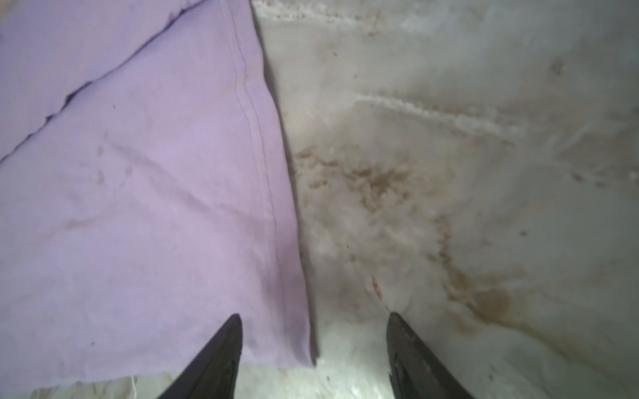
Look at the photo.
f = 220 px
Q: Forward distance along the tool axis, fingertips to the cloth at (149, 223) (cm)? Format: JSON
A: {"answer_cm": 6.7}
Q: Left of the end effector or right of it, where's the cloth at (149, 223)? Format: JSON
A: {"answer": "left"}
